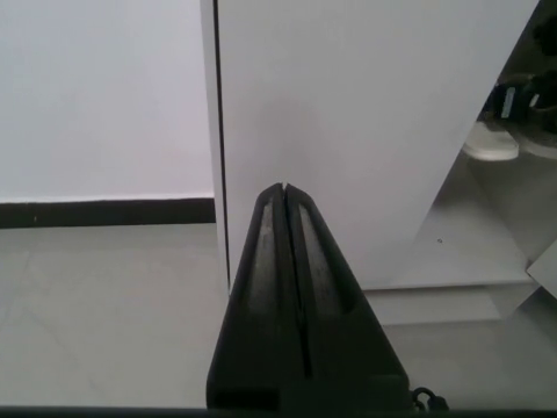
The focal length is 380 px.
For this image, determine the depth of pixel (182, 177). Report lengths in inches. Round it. I'd say 26 inches.
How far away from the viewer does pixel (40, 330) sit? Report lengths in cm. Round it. Estimated at 58 centimeters.
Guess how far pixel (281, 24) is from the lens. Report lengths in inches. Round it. I'd estimate 10 inches.
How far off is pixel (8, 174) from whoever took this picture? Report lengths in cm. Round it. 61 centimeters or so.
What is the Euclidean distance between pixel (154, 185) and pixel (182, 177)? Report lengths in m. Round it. Somewhere around 0.05 meters.
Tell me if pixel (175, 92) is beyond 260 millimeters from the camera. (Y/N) Y
